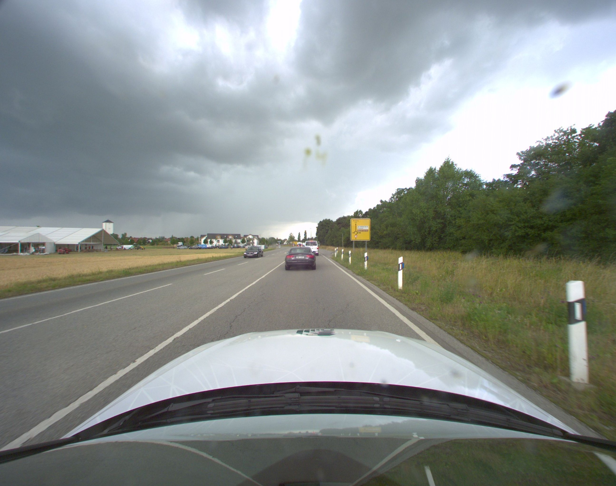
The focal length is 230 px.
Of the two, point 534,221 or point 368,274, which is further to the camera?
point 534,221

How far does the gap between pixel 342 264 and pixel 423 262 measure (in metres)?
5.45

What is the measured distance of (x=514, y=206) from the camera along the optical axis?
14062 millimetres

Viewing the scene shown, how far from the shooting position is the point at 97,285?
9512mm

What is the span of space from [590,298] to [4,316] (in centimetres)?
1268

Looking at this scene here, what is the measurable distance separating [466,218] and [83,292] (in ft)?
81.2

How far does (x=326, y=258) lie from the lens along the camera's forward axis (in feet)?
79.7

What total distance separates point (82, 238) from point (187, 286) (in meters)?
89.5

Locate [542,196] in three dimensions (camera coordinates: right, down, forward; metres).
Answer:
(14.13, -2.72, 14.13)

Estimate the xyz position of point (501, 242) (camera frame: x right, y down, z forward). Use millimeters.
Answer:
(14160, 32, 17225)

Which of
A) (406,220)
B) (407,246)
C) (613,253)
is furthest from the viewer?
(407,246)

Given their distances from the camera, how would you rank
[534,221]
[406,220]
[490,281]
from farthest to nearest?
[406,220] → [534,221] → [490,281]

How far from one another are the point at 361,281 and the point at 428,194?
20.5 metres

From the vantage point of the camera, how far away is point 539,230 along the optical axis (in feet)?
43.6

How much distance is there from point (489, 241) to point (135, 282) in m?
23.4

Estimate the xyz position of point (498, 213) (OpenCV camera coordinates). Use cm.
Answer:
(1212, -182, 1496)

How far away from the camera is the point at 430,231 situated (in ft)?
91.4

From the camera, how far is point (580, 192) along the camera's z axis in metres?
11.7

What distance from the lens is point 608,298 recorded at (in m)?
5.10

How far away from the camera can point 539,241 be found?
13.4 meters

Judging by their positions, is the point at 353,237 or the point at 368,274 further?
the point at 353,237

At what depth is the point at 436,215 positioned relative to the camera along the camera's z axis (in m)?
24.8

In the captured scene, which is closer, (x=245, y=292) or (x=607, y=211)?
(x=245, y=292)
